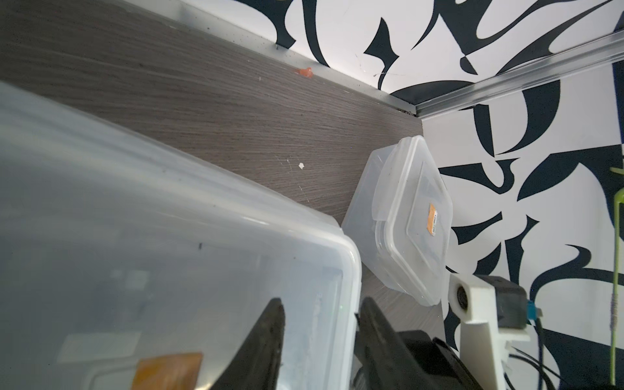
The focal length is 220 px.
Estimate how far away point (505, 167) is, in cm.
47.0
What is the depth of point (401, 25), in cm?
28.4
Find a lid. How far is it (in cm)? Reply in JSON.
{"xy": [412, 205], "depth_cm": 27.3}
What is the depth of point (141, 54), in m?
0.164
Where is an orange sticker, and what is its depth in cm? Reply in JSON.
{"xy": [432, 218], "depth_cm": 31.0}
